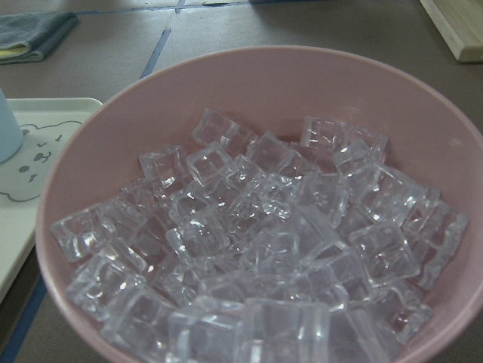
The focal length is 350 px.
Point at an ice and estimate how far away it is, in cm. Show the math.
Location: (282, 332)
Opposite edges: (243, 330), (327, 333)
Apparent size = sqrt((327 - 243)**2 + (333 - 330)**2) = 84 px
Actual size ~ 2.8 cm
Distance from the camera = focal length * actual size / apparent size = 350 * 2.8 / 84 = 11.7 cm
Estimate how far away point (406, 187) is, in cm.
17.6
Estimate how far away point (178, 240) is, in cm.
18.9
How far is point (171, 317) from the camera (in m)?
0.127
